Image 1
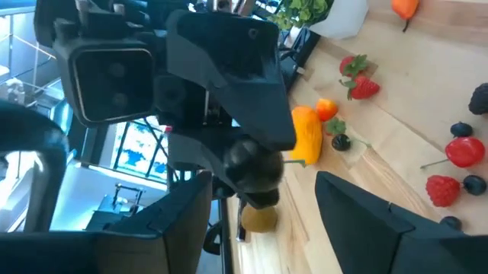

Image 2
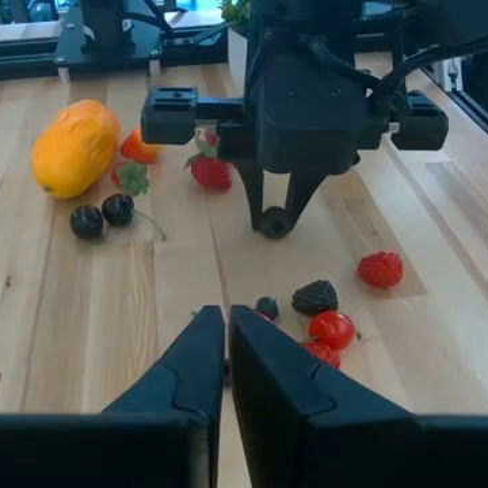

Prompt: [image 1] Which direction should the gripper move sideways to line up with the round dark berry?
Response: Right

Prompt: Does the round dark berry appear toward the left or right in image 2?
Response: Left

